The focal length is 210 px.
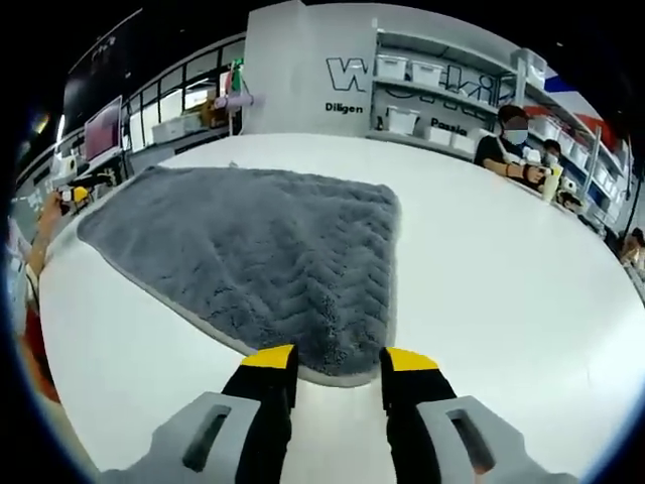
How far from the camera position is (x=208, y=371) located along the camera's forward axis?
0.335 ft

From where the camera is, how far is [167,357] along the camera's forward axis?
0.101 meters

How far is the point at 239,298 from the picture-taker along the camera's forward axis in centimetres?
15.0

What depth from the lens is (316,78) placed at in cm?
195.9

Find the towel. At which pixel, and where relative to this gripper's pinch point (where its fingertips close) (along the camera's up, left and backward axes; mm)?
[263, 253], offset (54, 78, -64)

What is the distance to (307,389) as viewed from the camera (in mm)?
104

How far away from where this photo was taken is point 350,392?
104mm

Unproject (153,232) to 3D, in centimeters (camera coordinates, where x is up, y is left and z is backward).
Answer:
(2.7, 24.9, -21.4)

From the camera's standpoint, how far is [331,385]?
10.7 centimetres

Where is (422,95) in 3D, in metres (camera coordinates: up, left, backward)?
(1.831, -1.031, -1.838)

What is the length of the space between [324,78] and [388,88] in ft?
2.588

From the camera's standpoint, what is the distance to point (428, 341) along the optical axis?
13.2 cm

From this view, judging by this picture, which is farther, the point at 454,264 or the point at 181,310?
the point at 454,264

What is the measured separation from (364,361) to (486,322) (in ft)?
0.375

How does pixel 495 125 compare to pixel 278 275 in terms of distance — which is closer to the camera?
pixel 278 275

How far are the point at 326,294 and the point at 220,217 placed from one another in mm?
180

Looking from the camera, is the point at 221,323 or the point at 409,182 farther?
the point at 409,182

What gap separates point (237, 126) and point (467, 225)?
299.2 cm
